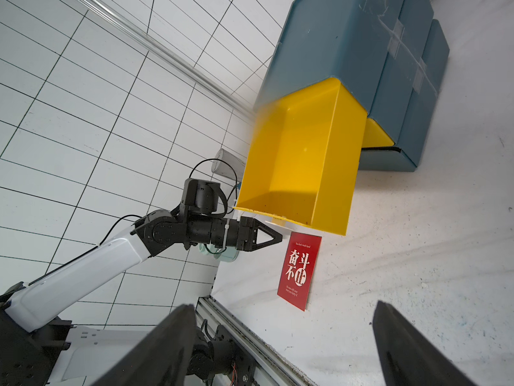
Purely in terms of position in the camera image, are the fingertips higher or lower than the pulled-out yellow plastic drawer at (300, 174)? lower
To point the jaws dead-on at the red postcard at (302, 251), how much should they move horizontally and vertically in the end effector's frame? right 1.6 in / down 9.3 in
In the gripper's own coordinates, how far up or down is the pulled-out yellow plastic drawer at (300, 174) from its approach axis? down 1.5 in
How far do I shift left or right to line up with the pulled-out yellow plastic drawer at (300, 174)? right 1.0 in
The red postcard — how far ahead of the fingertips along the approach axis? approx. 12.5 in
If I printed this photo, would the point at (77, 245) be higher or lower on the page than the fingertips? higher
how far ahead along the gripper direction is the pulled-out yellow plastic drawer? approx. 9.9 in
